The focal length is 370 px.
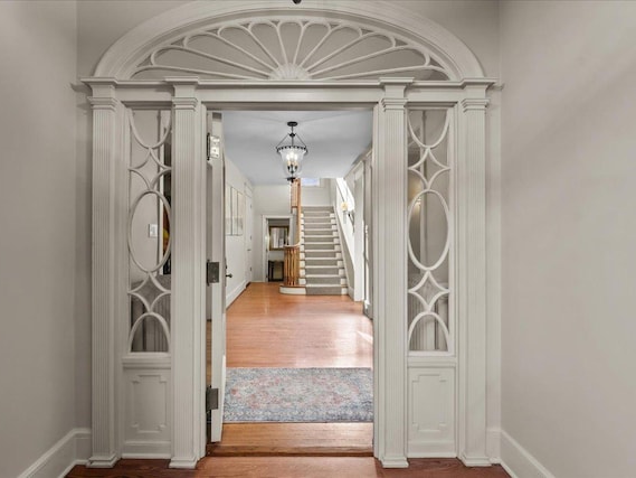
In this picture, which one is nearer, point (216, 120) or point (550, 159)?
point (550, 159)

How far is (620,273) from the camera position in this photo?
4.44 feet

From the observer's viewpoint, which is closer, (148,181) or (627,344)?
(627,344)

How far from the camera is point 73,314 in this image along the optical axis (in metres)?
2.00

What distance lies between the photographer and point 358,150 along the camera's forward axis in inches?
248

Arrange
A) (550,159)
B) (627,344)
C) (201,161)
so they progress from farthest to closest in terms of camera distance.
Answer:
1. (201,161)
2. (550,159)
3. (627,344)

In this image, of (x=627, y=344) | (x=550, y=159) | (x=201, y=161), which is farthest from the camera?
(x=201, y=161)

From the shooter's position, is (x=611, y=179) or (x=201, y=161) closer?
(x=611, y=179)

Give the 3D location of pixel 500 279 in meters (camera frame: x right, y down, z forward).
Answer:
(1.02, 0.23, 2.12)

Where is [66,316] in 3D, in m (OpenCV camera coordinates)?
(-1.35, 0.41, 1.95)

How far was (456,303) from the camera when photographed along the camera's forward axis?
211 centimetres

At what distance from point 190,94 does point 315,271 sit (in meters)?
6.95

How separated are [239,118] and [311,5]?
8.54 feet

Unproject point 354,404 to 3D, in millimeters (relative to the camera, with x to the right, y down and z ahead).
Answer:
(268, 1217, 2753)

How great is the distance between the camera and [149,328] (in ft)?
6.89

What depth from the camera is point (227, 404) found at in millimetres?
2733

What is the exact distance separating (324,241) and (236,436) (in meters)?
7.99

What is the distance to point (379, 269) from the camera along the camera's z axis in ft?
6.92

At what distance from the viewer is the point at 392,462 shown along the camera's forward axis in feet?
6.61

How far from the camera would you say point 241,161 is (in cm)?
738

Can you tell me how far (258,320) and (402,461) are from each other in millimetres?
3751

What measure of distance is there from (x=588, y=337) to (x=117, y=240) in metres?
2.27

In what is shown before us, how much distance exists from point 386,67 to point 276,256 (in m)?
10.5
